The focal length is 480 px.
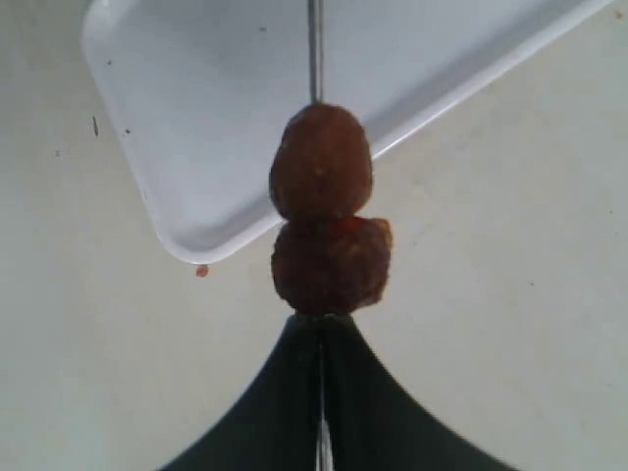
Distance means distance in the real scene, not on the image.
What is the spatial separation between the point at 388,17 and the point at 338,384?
7.53 inches

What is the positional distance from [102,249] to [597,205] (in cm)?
24.1

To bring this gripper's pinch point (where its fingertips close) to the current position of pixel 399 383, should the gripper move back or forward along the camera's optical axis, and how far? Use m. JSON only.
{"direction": "forward", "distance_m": 0.079}

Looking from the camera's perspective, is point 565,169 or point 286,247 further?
point 565,169

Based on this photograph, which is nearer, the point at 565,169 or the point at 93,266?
the point at 565,169

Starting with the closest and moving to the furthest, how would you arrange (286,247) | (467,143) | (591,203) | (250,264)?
1. (286,247)
2. (591,203)
3. (467,143)
4. (250,264)

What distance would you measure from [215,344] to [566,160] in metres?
0.174

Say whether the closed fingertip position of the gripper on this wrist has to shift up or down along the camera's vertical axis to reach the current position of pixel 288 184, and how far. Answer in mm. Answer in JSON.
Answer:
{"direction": "up", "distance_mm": 40}

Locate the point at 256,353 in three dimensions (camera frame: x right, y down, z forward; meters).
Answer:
(-0.026, 0.064, 0.225)

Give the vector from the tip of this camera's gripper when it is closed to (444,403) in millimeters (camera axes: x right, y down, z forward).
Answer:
(50, 40, 71)

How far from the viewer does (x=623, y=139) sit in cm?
18.5

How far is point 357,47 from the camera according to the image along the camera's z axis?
0.761 ft

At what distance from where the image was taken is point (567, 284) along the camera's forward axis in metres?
0.183

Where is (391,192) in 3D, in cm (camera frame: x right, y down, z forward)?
(3.5, -1.1, 21.4)

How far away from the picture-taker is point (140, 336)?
0.822 feet

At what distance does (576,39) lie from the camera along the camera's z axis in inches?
7.78

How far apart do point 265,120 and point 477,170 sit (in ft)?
0.347

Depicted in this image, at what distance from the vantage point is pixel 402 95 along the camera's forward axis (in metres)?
0.219

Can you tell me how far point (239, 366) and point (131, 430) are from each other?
68 millimetres

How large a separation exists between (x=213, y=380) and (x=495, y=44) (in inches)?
7.74

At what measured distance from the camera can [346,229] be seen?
10.1 cm

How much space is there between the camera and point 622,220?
180mm

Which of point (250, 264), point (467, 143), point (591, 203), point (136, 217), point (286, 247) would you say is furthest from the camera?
point (136, 217)

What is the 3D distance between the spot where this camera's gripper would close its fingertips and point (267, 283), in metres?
0.112

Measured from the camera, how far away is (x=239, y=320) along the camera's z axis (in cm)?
23.1

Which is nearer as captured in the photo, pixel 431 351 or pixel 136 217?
pixel 431 351

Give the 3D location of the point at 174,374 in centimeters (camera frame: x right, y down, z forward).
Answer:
(-6.8, 7.7, 23.9)
